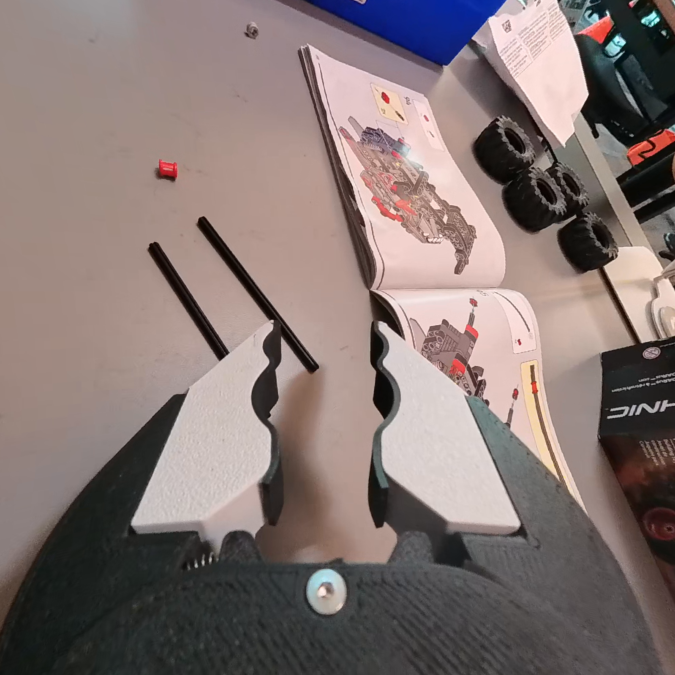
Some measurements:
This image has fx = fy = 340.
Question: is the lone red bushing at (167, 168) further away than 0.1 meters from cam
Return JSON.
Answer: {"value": true}

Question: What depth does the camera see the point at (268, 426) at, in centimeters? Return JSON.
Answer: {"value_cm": 8}

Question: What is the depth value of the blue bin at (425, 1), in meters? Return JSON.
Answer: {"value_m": 0.31}

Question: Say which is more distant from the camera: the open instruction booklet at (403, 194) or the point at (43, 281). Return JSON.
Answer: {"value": "open instruction booklet at (403, 194)"}

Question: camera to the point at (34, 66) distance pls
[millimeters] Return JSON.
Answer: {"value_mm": 161}

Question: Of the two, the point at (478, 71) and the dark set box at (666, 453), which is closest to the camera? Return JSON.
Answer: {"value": "dark set box at (666, 453)"}

